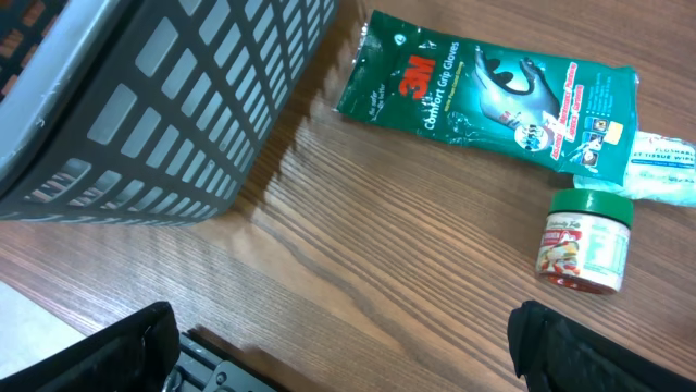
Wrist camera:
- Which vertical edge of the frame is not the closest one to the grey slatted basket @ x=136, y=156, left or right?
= right
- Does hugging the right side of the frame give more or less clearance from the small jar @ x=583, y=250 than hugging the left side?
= less
